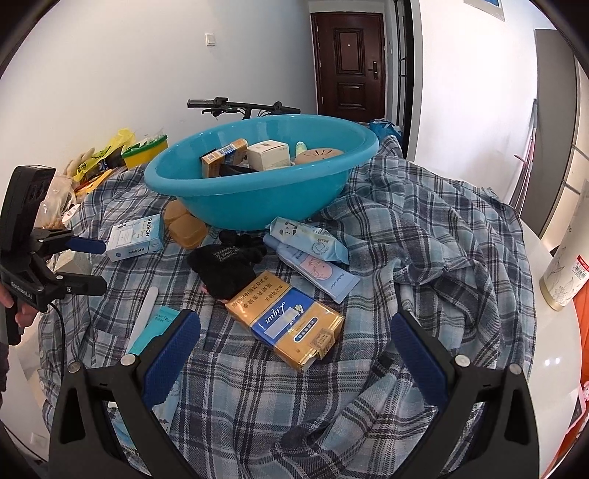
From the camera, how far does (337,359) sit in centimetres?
15.5

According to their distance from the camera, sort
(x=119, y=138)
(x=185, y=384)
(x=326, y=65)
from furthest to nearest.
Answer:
(x=326, y=65)
(x=119, y=138)
(x=185, y=384)

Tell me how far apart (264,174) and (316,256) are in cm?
8.7

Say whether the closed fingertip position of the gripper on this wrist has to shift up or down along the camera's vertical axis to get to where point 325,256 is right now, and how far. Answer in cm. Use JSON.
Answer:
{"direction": "up", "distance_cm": 2.8}

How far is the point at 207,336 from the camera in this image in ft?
0.599

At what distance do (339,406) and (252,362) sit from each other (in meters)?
0.078

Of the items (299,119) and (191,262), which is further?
(299,119)

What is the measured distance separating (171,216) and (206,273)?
16.8cm

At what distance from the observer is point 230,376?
155 millimetres

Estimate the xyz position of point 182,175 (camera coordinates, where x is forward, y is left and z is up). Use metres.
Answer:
(0.340, 0.189, 0.120)

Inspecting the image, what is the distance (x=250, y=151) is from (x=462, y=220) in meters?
0.357

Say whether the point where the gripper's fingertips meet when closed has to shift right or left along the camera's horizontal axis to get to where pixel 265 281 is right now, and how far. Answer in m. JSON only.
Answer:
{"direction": "left", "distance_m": 0.026}

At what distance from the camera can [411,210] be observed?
26.8cm

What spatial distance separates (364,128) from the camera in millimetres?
312

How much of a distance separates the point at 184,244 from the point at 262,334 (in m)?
0.175

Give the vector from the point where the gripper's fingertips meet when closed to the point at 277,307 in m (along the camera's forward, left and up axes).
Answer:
(0.051, 0.014, -0.013)

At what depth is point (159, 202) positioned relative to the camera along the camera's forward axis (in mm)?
344

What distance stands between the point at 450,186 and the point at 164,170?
47.3cm

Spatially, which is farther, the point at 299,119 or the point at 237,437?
the point at 299,119

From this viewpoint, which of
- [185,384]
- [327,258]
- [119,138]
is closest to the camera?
[185,384]

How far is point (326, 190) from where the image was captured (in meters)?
0.244

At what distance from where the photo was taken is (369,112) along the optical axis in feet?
10.969

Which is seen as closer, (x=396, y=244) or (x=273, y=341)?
(x=273, y=341)

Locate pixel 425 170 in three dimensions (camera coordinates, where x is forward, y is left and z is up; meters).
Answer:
(0.360, -0.251, 0.143)

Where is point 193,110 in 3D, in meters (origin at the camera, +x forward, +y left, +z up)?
(1.011, 0.555, 0.758)

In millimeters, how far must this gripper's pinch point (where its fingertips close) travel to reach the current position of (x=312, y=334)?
45

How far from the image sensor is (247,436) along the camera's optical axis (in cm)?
11.9
